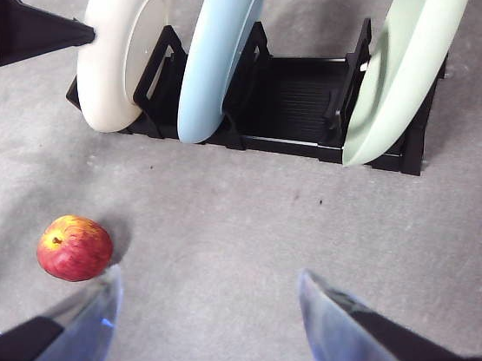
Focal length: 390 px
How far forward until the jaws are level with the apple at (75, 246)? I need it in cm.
~25.6 centimetres
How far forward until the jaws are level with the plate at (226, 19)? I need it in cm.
~20.2 centimetres
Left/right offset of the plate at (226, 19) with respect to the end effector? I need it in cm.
Right 1.2 centimetres
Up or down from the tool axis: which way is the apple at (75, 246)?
Down
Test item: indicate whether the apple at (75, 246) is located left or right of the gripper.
Left
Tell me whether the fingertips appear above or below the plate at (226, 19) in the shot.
Below
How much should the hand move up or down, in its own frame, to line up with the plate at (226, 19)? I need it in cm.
Up 9.5 centimetres
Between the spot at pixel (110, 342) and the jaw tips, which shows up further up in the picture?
The jaw tips
